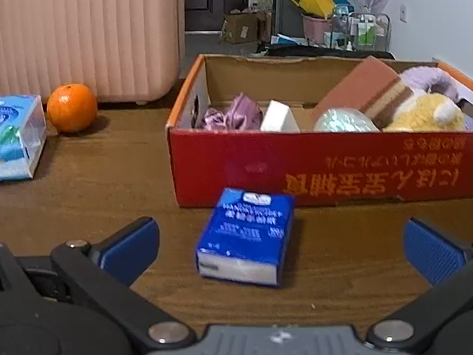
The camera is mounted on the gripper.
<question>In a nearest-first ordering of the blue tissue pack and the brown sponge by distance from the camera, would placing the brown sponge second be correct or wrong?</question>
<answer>correct</answer>
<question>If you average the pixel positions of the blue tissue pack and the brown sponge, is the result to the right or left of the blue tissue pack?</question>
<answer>right</answer>
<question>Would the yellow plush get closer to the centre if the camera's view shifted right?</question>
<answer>yes</answer>
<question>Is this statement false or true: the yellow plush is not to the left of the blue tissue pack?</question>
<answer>true</answer>
